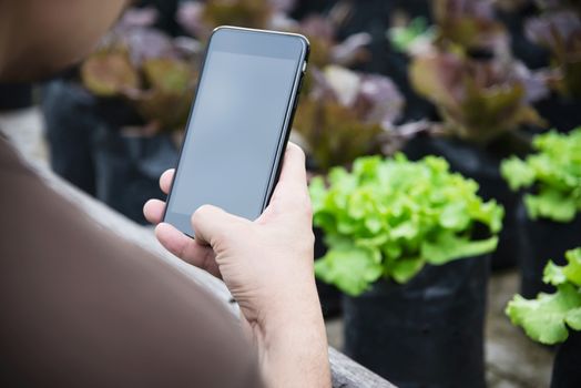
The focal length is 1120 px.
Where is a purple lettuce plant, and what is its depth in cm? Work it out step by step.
Location: (478, 94)
Opposite edges: (410, 75), (542, 120)
Span in pixels = sqrt((542 - 410)^2 + (120 - 75)^2) = 139 px
Physical span: about 23.2 cm
Distance = focal length * physical span / span in pixels = 1120 * 23.2 / 139 = 186.9 cm
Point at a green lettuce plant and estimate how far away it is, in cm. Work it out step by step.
Location: (397, 221)
Opposite edges: (317, 225), (501, 207)
Span in pixels = sqrt((501 - 317)^2 + (225 - 207)^2) = 185 px
Physical span: about 23.9 cm
Distance = focal length * physical span / span in pixels = 1120 * 23.9 / 185 = 144.7 cm
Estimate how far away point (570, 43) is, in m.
2.021
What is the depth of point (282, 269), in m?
0.975
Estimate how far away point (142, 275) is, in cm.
86.3
